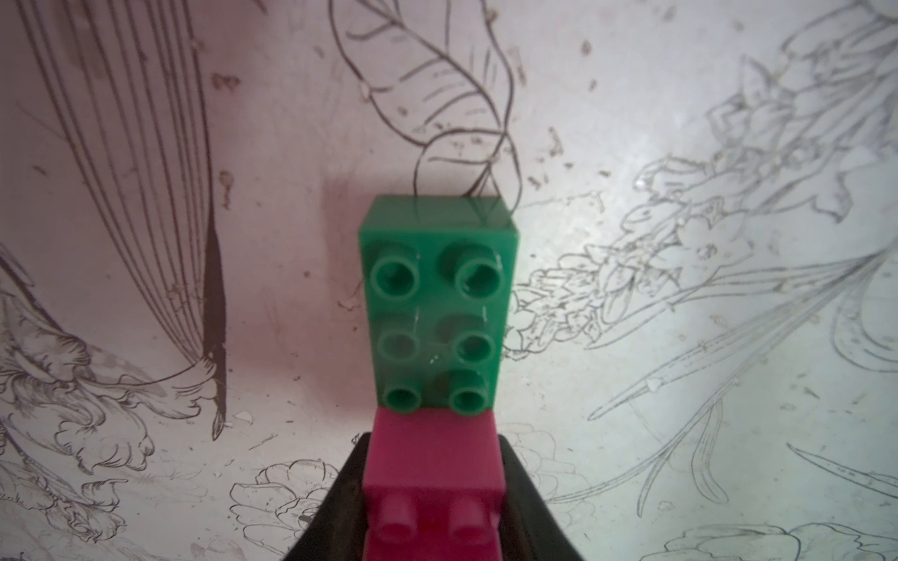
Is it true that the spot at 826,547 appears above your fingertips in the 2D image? No.
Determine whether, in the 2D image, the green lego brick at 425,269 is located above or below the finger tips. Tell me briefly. The green lego brick at 425,269 appears above the finger tips in the 2D image.
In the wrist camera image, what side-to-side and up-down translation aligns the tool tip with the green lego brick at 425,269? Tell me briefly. Roughly 0.2 centimeters to the left and 5.8 centimeters up.
